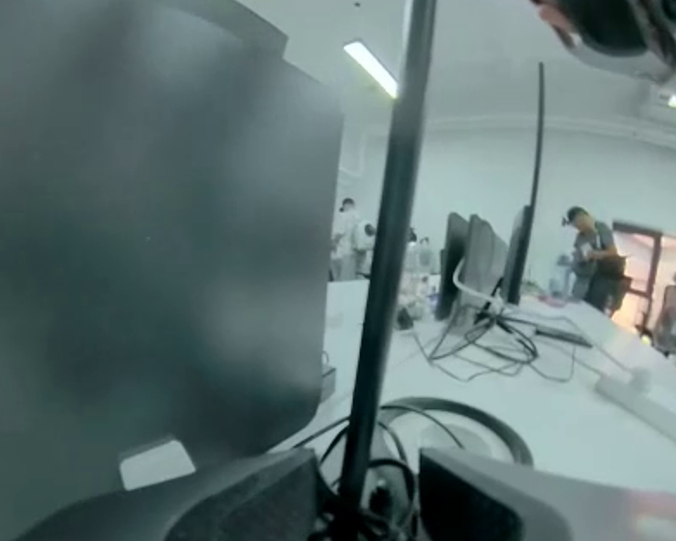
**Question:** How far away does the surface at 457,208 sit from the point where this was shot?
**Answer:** Approx. 351.3 cm

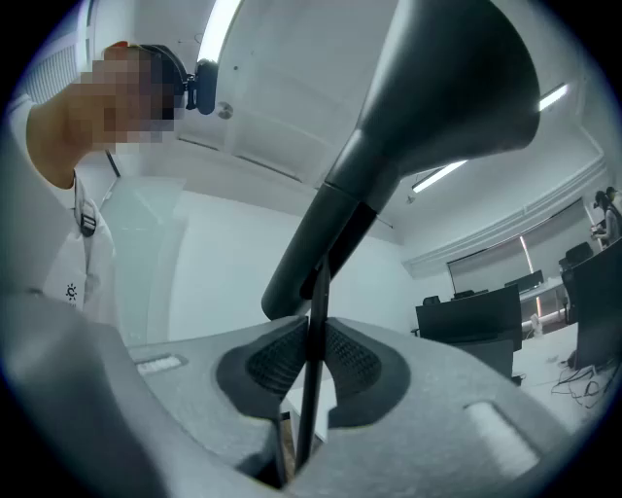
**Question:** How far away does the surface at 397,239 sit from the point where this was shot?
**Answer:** Approx. 360.5 cm

